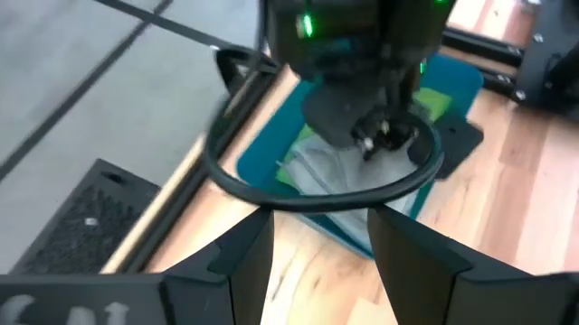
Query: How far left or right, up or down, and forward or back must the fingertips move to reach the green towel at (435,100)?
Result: 17.4 centimeters to the right; 0.6 centimeters up; 28.6 centimeters forward
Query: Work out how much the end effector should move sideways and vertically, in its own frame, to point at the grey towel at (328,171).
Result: 3.0 centimeters to the right; 6.2 centimeters down
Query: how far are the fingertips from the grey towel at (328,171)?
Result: 21.9 centimeters
